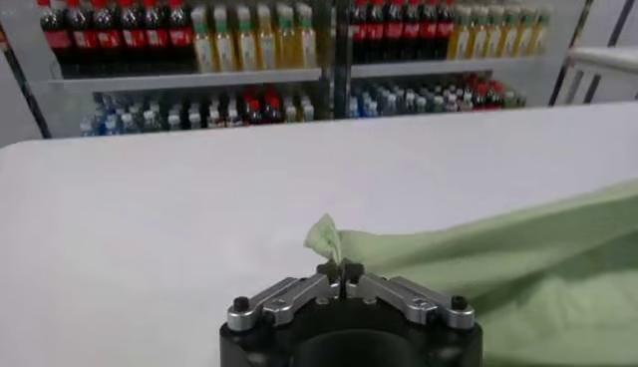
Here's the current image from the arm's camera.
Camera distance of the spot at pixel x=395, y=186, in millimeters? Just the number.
410

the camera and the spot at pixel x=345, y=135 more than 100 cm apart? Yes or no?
No.

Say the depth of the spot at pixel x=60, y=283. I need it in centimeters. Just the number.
27.2

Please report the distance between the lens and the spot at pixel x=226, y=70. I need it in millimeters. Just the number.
1158

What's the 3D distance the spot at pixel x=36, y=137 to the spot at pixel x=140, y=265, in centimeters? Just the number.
200.7

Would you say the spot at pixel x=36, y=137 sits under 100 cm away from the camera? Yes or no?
No.

